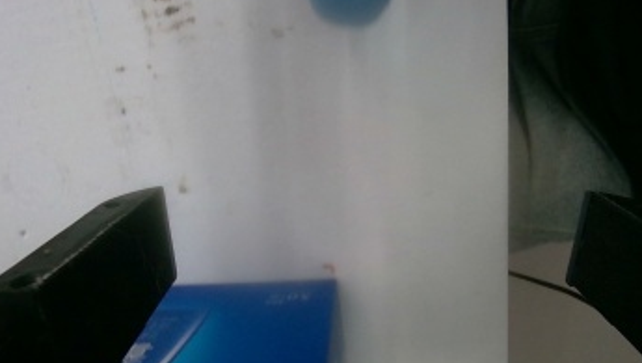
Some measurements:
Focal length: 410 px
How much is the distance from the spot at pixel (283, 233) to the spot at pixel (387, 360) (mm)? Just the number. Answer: 149
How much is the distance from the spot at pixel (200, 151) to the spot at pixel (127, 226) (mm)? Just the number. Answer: 253
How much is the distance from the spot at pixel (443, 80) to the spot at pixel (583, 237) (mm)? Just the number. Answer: 228
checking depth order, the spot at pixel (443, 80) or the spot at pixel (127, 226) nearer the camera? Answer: spot at pixel (127, 226)
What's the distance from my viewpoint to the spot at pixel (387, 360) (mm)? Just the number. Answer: 356
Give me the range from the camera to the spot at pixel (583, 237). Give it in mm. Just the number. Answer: 87
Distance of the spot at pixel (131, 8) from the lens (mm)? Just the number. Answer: 303
